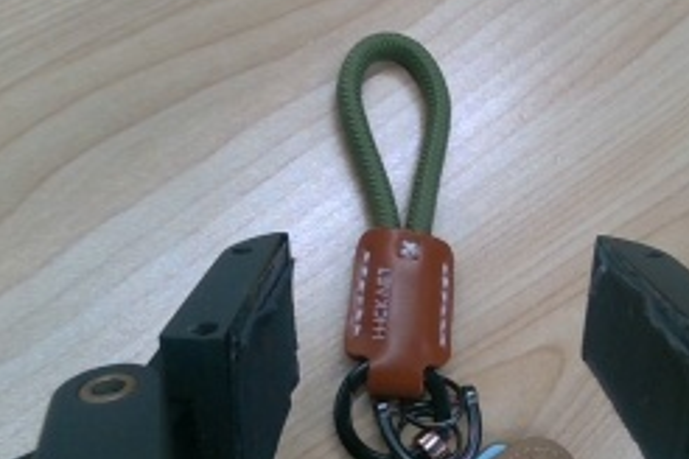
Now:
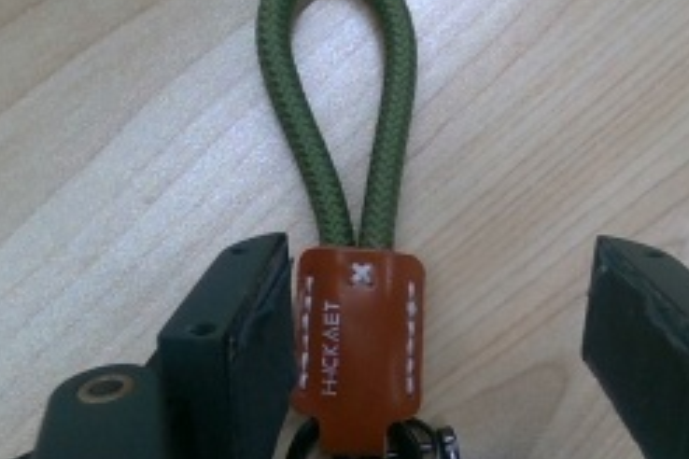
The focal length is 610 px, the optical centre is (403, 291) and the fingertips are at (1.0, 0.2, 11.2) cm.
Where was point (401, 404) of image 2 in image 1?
[435, 354]
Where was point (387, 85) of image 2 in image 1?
[429, 130]
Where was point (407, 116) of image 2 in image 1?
[443, 151]
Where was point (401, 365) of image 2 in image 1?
[437, 323]
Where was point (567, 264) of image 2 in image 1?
[562, 272]
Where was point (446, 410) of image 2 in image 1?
[467, 375]
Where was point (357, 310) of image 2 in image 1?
[405, 275]
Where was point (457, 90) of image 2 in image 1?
[478, 143]
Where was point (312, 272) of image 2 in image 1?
[369, 248]
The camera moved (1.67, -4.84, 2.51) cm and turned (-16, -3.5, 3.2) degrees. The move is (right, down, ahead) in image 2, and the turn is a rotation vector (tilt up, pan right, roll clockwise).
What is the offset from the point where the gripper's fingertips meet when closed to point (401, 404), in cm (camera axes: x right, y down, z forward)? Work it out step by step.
Same point in image 1: (435, 354)
Lens distortion: small
Without the rotation = (435, 354) rotated by (16, 3.5, -3.2) degrees = (472, 179)
Parallax in y = 179 − 404 = -225 px
Pixels from centre = 179 − 291 = -112 px
Depth = (focal length × move down − pixels from centre × move ahead) / parallax = (610 × (-4.84) − (-112) × 2.51) / (-225) = (-2952.4 − (-281.12)) / (-225) = -2671.28 / (-225) = 11.9 cm
Right of the camera = (x − centre x) × depth / focal length = (401 − 403) × 11.9 / 610 = 0.0 cm
Down from the camera = (y − centre y) × depth / focal length = (404 − 291) × 11.9 / 610 = 2.2 cm
Offset = (right, down, depth) − fingertips = (0.0, 2.2, 11.9) − (1.0, 0.2, 11.2) = (-1.0, 2.0, 0.7) cm
Is that point where the fingertips would close? no
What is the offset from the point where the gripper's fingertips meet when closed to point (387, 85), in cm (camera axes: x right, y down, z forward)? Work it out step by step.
Same point in image 1: (429, 130)
Lens distortion: small
Without the rotation = (429, 130) rotated by (16, 3.5, -3.2) degrees = (457, -76)
Parallax in y = -76 − 85 = -161 px
Pixels from centre = -76 − 291 = -367 px
Depth = (focal length × move down − pixels from centre × move ahead) / parallax = (610 × (-4.84) − (-367) × 2.51) / (-161) = (-2952.4 − (-921.17)) / (-161) = -2031.23 / (-161) = 12.6 cm
Right of the camera = (x − centre x) × depth / focal length = (387 − 403) × 12.6 / 610 = -0.3 cm
Down from the camera = (y − centre y) × depth / focal length = (85 − 291) × 12.6 / 610 = -4.3 cm
Offset = (right, down, depth) − fingertips = (-0.3, -4.3, 12.6) − (1.0, 0.2, 11.2) = (-1.3, -4.5, 1.4) cm
Is that point where the fingertips would close? no
